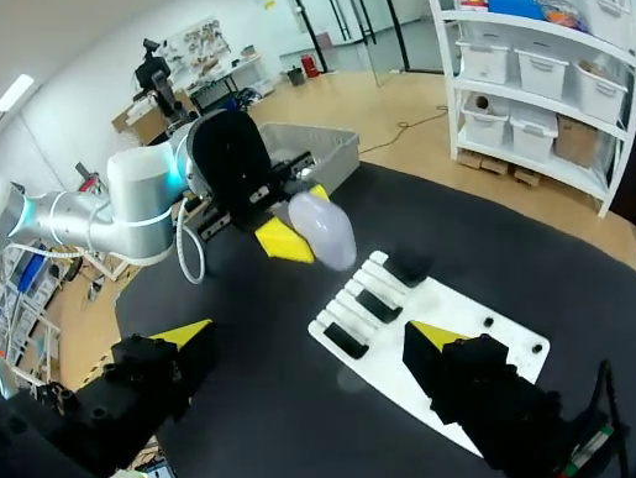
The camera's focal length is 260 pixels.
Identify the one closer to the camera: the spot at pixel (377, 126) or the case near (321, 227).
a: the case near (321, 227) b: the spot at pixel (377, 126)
a
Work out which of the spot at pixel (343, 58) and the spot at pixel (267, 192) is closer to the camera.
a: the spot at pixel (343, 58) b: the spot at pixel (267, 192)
b
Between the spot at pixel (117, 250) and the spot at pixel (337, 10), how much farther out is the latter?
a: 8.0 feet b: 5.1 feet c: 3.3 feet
a
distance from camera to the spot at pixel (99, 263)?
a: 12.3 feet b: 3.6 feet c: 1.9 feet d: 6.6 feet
d
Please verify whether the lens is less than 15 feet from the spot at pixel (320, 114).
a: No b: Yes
b
